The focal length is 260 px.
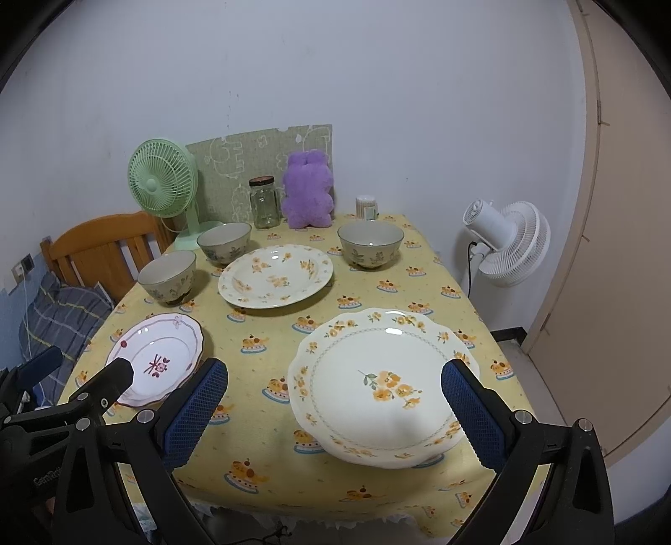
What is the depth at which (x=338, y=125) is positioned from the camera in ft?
2.072

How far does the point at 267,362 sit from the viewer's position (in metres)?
0.322

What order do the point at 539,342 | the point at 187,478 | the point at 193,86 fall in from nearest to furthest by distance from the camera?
the point at 187,478
the point at 193,86
the point at 539,342

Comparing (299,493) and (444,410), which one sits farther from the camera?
(444,410)

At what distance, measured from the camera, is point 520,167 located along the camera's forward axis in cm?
68.2

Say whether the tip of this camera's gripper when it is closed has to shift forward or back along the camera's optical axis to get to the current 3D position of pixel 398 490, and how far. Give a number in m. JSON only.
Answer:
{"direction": "forward", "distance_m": 0.052}

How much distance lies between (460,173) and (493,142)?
18.1cm

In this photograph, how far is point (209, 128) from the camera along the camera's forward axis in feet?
1.965

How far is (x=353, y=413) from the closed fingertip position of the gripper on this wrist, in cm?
15.9

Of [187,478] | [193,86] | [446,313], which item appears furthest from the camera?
[193,86]

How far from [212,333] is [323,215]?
1.403 feet

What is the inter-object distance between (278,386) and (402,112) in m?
0.752

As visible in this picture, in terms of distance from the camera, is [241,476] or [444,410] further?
[444,410]

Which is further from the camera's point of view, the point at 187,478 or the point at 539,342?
the point at 539,342

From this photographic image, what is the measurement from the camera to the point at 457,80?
53.3 cm

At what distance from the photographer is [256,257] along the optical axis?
50.6 cm

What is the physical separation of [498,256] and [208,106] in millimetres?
969

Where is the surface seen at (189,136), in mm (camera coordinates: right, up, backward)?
(-439, 463, -601)

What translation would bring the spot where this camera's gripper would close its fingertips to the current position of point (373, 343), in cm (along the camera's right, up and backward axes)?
(5.1, -3.7, -20.1)

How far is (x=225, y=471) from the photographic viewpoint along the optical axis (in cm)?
19.6

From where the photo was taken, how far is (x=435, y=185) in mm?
737

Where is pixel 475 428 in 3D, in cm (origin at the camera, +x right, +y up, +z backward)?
(5.1, -5.1, -7.2)

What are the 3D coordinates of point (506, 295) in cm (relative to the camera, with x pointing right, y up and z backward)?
(82.4, -4.0, -103.5)

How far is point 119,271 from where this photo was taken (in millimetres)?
806

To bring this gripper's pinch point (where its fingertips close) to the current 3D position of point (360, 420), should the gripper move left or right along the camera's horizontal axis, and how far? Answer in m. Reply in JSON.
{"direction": "right", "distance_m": 0.028}

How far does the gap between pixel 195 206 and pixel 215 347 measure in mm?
492

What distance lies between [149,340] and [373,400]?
35.2cm
